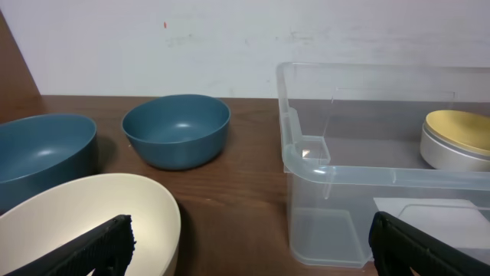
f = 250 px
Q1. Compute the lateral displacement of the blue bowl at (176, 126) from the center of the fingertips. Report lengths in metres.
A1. 0.133 to the left

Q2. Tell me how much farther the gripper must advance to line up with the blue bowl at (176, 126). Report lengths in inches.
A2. 14.3

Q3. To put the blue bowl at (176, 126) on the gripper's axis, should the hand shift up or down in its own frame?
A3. down

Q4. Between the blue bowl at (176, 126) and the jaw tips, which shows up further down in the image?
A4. the jaw tips

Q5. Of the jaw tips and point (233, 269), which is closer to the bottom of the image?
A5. point (233, 269)

